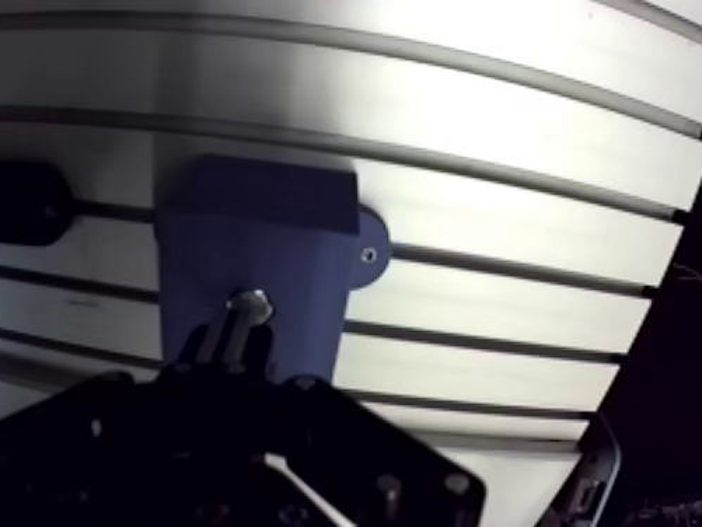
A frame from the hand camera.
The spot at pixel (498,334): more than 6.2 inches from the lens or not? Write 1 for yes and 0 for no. 1
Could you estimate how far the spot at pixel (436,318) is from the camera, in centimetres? 29.2 centimetres or so.
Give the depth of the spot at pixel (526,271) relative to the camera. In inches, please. It's about 11.2 inches away.
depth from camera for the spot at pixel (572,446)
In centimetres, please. Estimated at 34.2 centimetres.
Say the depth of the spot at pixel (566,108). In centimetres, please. Maybe 23.7 centimetres.
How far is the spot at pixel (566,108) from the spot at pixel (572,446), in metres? Straight line: 0.235 metres.
